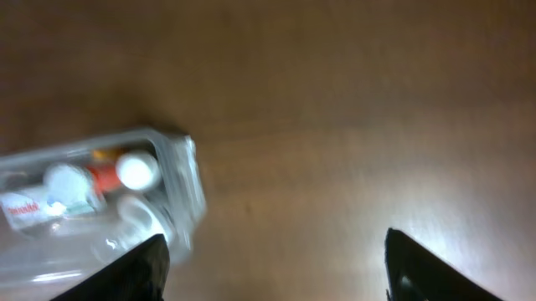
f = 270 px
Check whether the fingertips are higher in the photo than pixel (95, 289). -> Yes
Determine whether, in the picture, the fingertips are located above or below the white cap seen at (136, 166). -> Below
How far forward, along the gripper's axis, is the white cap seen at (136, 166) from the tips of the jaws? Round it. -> 13 cm
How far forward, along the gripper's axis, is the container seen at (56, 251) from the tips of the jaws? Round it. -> 22 cm
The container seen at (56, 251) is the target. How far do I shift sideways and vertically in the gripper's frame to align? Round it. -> 30 cm to the left, 22 cm down
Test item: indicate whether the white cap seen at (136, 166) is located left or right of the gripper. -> Left
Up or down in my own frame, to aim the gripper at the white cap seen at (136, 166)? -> Down
